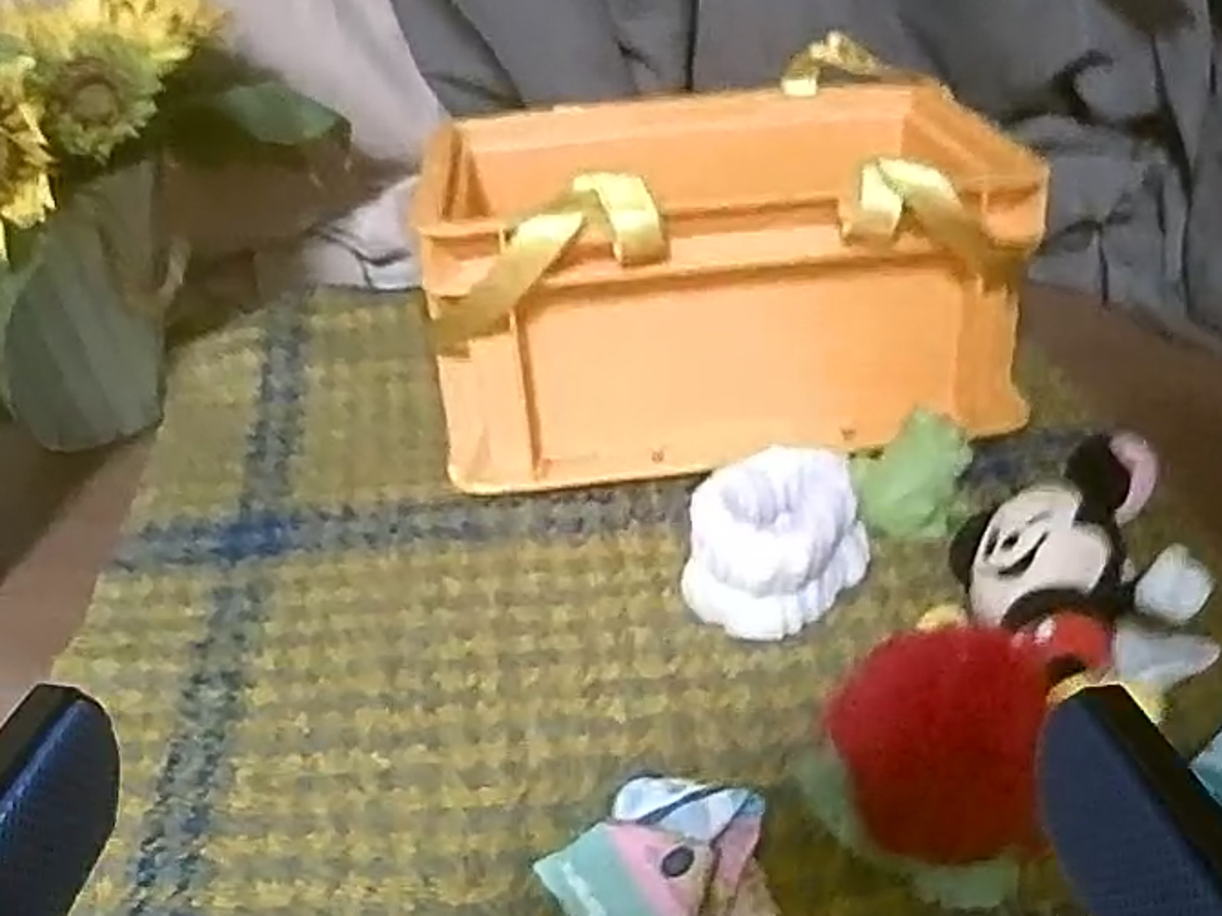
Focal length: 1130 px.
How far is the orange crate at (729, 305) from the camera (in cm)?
50.4
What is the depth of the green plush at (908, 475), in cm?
50.0
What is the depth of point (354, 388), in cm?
62.7
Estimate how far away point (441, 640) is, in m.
0.440
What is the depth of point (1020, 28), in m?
0.659
